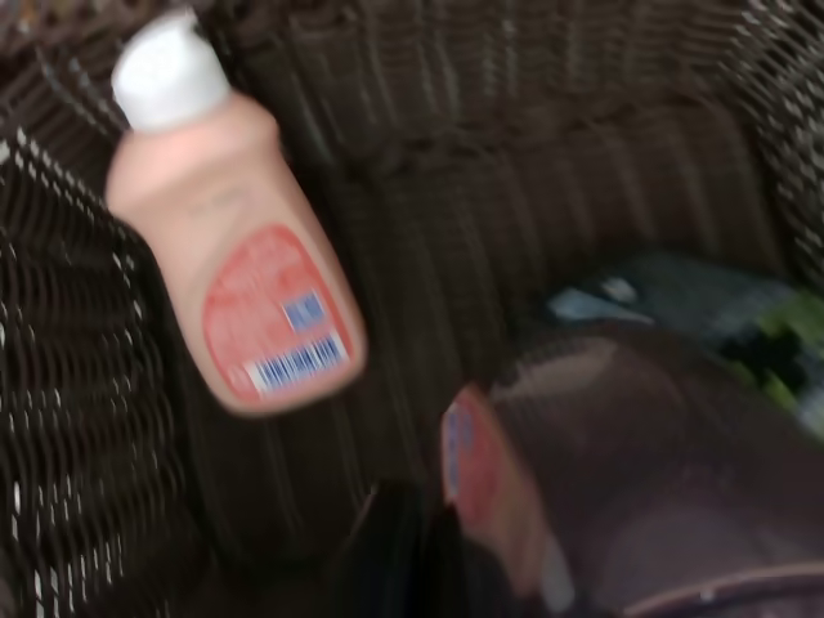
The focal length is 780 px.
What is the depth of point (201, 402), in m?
0.27
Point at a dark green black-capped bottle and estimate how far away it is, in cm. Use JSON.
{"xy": [721, 316], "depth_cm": 22.6}
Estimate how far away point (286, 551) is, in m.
0.27
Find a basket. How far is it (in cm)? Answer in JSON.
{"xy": [77, 426], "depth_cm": 22.3}
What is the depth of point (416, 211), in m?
0.28
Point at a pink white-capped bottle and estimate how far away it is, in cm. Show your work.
Pixel: (238, 271)
Opposite edges: (126, 45), (321, 397)
Size in pixels = sqrt((321 - 126)^2 + (397 - 45)^2) = 402 px
Physical size: about 11.4 cm
Depth = focal length * physical size / size in pixels = 780 * 11.4 / 402 = 22.1 cm
